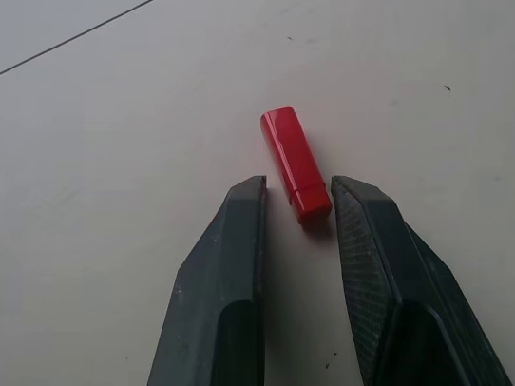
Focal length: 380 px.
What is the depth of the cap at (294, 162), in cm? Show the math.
Physical size ~ 3.3 cm
Endpoints: (275, 109), (317, 221)
Apparent size = sqrt((317 - 275)**2 + (221 - 109)**2) = 120 px
Distance from the camera = focal length * physical size / apparent size = 380 * 3.3 / 120 = 10.4 cm
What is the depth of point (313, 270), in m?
0.094
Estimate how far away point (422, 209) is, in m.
0.102
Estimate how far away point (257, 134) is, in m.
0.115
